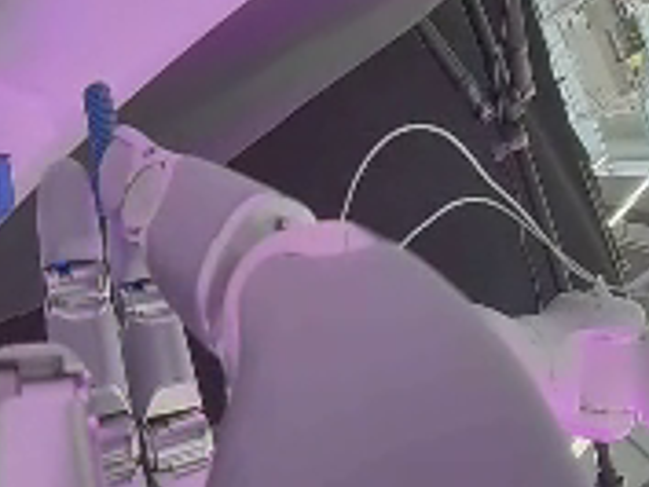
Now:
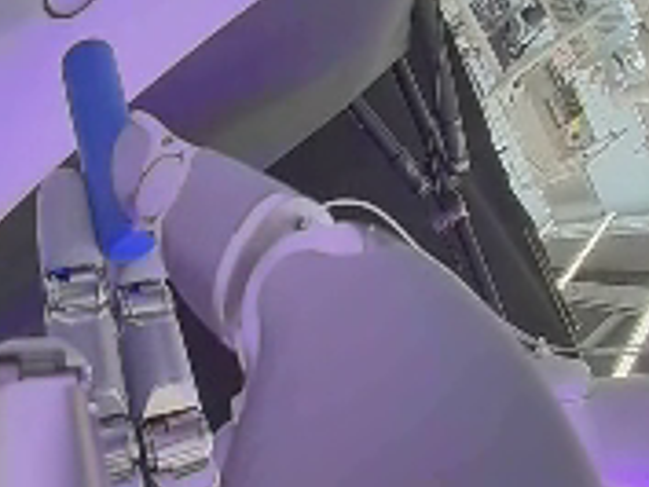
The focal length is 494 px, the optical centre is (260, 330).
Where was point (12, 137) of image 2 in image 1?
[124, 50]
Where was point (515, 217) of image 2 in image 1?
[570, 149]
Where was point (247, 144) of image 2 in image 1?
[319, 60]
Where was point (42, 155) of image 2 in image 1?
[141, 68]
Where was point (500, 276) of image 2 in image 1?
[558, 210]
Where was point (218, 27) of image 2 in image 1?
out of view
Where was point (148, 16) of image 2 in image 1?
out of view
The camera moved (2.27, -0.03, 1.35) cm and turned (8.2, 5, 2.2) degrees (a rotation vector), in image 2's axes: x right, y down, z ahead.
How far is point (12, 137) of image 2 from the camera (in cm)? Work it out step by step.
Same point in image 1: (124, 50)
Lens distortion: too large to triangulate
Depth by eye ≈ 17.9 cm
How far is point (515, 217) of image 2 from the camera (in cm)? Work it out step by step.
Same point in image 1: (570, 149)
Lens distortion: too large to triangulate
Depth by eye ≈ 147.0 cm
